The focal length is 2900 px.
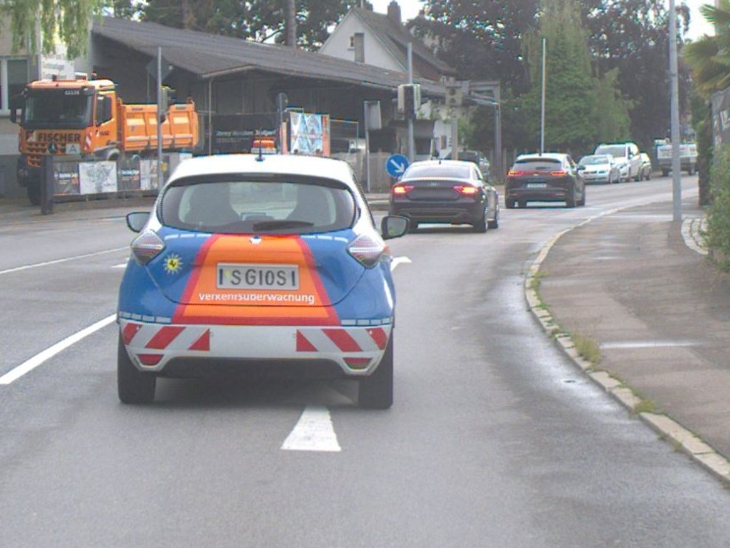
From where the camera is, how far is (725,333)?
23.5 meters

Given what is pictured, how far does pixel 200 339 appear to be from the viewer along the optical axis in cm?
1677

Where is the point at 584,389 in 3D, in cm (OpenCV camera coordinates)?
(144, 75, 1918)

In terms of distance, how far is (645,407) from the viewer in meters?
17.8

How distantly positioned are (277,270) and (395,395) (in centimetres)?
101

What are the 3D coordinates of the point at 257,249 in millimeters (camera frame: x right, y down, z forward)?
(-624, -142, 16838)

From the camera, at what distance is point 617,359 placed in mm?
21000

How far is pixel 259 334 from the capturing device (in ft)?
55.0

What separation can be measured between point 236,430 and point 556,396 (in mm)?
2662

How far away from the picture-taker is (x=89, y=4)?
75.4m

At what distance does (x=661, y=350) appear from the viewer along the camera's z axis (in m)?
21.6

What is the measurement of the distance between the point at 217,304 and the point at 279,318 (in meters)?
0.38

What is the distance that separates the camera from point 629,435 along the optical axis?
637 inches

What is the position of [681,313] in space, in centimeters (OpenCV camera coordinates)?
(282, 35, 2603)

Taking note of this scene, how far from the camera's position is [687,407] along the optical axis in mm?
17209
